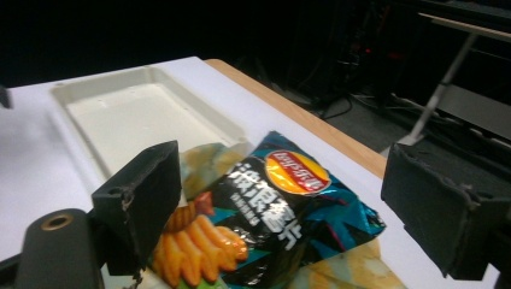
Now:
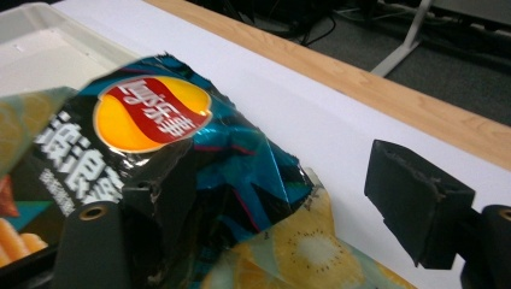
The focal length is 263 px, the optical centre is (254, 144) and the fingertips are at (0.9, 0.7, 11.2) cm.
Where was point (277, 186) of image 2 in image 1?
[363, 224]
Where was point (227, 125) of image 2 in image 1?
[338, 188]
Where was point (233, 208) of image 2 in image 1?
[325, 236]
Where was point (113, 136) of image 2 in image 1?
[279, 182]
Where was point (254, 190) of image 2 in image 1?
[344, 226]
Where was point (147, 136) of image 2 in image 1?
[299, 186]
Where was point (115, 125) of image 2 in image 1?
[279, 176]
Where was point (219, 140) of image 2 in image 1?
[335, 195]
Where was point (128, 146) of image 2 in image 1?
[288, 189]
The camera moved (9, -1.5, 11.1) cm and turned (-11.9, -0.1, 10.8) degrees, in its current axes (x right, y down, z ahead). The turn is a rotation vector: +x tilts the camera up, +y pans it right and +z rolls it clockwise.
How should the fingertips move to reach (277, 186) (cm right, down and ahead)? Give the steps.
Same point in image 1: (363, 224)
Lens distortion: small
Without the rotation = (363, 224) rotated by (11.9, 0.1, -10.8) degrees = (368, 147)
Disparity in x = 368 − 277 = 91 px
Pixels from centre = 368 − 254 = 114 px
Depth = (focal length × move right − pixels from centre × move ahead) / disparity = (263 × 9 − 114 × 11.1) / 91 = (2367 − 1265.4) / 91 = 1101.6 / 91 = 12.1 cm
Right of the camera = (x − centre x) × depth / focal length = (277 − 254) × 12.1 / 263 = 1.1 cm
Down from the camera = (y − centre y) × depth / focal length = (186 − 144) × 12.1 / 263 = 1.9 cm
From the fingertips = (right, down, depth) − fingertips = (1.1, 1.9, 12.1) − (0.9, 0.7, 11.2) = (0.2, 1.2, 0.9) cm
Between the fingers? maybe
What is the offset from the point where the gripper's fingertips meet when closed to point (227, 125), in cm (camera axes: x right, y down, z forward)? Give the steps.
Same point in image 1: (338, 188)
Lens distortion: small
Without the rotation = (338, 188) rotated by (11.9, 0.1, -10.8) degrees = (340, 117)
Disparity in x = 340 − 227 = 113 px
Pixels from centre = 340 − 254 = 86 px
Depth = (focal length × move right − pixels from centre × move ahead) / disparity = (263 × 9 − 86 × 11.1) / 113 = (2367 − 954.6) / 113 = 1412.4 / 113 = 12.5 cm
Right of the camera = (x − centre x) × depth / focal length = (227 − 254) × 12.5 / 263 = -1.3 cm
Down from the camera = (y − centre y) × depth / focal length = (125 − 144) × 12.5 / 263 = -0.9 cm
From the fingertips = (right, down, depth) − fingertips = (-1.3, -0.9, 12.5) − (0.9, 0.7, 11.2) = (-2.2, -1.6, 1.3) cm
Between the fingers? no
